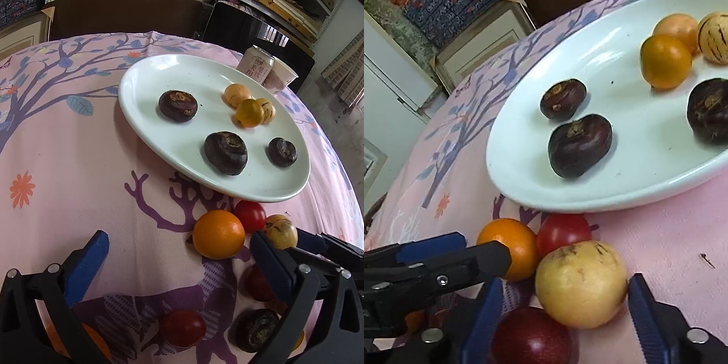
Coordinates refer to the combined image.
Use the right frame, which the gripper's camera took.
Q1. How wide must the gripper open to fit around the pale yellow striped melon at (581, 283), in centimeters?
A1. 4.0

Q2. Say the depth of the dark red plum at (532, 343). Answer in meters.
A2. 0.112

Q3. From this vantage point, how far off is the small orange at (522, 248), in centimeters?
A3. 15.7

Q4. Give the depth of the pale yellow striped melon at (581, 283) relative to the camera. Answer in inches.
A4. 4.3

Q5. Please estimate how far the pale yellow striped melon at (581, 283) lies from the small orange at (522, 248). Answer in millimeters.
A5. 57

